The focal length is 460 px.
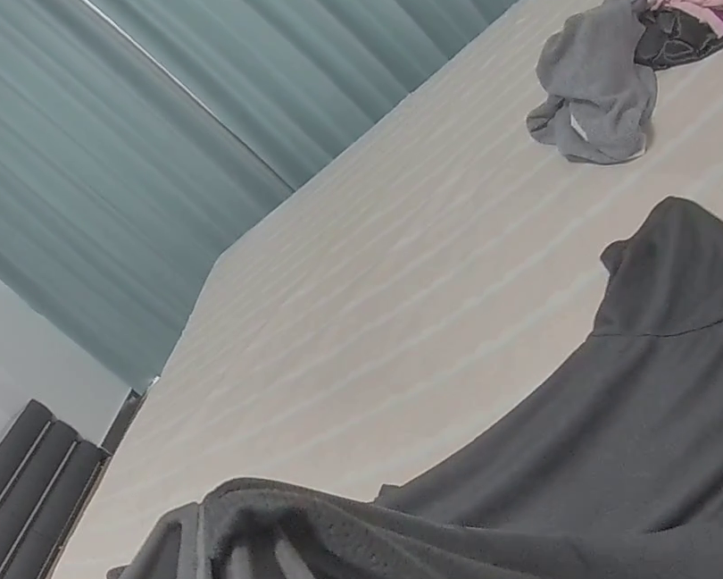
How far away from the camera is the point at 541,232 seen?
1.810 ft

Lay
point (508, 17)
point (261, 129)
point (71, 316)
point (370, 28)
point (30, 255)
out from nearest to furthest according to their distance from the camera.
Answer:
1. point (508, 17)
2. point (370, 28)
3. point (261, 129)
4. point (30, 255)
5. point (71, 316)

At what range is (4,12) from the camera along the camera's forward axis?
1.341 meters

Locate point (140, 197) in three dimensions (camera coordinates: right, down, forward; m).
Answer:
(-0.965, -0.417, 1.870)

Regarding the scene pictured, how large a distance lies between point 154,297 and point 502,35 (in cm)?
190.2

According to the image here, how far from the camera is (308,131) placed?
174.6 cm

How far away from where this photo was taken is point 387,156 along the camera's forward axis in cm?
113.0

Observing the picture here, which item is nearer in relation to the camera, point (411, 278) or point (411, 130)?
point (411, 278)

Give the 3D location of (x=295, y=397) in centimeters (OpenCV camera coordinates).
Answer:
(-9.1, 15.5, 65.9)

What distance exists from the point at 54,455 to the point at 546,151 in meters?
2.490

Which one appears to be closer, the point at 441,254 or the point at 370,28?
the point at 441,254

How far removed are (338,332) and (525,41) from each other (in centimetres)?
78.9

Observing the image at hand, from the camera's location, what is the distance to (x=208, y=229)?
6.460 feet

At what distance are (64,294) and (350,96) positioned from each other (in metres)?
1.822

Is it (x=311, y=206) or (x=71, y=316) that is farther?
(x=71, y=316)

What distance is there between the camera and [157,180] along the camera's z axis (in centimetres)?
183.1

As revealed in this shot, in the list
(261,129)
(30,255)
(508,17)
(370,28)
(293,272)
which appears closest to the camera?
(293,272)

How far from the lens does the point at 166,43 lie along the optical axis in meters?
1.513

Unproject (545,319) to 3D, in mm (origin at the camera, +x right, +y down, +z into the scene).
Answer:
(181, 29, 462)

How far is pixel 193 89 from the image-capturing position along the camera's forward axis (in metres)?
1.625

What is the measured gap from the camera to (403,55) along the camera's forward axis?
1.605 meters

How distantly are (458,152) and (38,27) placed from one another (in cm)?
176.0

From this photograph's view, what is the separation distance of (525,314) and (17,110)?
217.4 cm
